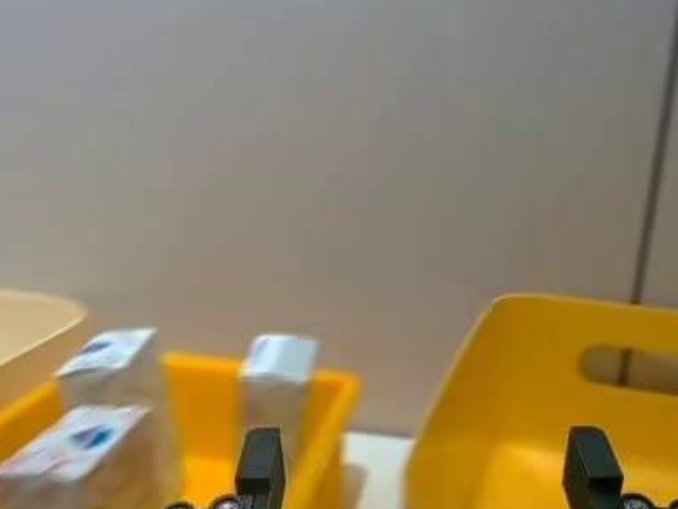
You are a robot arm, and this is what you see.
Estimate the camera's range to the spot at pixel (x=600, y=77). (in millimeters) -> It's about 423 millimeters away.
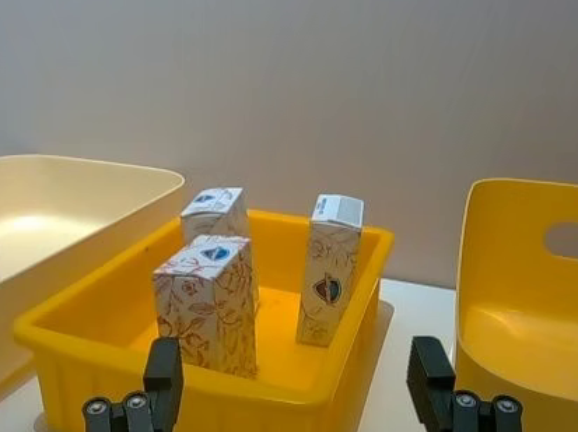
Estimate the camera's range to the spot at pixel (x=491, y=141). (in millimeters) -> It's about 473 millimeters away.
